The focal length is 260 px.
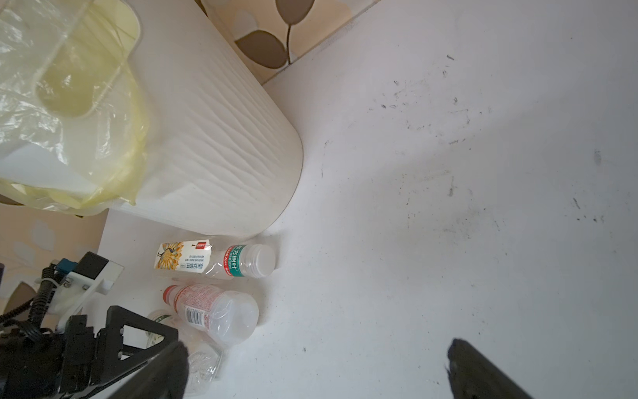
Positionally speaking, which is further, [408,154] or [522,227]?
[408,154]

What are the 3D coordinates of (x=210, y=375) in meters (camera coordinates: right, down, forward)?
(-0.144, 0.220, 0.344)

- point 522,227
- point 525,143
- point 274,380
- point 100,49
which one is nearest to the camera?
point 100,49

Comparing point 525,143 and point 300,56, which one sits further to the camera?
point 300,56

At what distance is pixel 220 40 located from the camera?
292 millimetres

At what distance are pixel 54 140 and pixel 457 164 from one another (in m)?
0.349

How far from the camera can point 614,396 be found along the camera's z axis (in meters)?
0.174

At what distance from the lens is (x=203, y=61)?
255 mm

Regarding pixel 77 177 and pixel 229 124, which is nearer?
pixel 77 177

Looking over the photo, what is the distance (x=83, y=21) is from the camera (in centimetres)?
17.7

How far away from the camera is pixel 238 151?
0.302m

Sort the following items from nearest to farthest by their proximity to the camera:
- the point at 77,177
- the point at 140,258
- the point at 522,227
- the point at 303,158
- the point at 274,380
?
the point at 77,177, the point at 522,227, the point at 274,380, the point at 303,158, the point at 140,258

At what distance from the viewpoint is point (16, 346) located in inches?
9.32

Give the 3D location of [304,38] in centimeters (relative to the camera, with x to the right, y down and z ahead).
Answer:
(-2.7, -30.1, 53.4)

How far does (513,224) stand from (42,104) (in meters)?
0.377

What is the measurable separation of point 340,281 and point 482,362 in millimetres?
233

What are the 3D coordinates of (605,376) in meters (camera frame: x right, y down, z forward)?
(0.202, 0.117, 0.179)

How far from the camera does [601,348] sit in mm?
185

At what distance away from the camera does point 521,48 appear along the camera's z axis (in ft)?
0.987

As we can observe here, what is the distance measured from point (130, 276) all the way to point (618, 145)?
2.502 feet

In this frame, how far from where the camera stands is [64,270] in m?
0.299

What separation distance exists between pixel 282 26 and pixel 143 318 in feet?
1.661

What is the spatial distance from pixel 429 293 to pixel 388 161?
0.155m
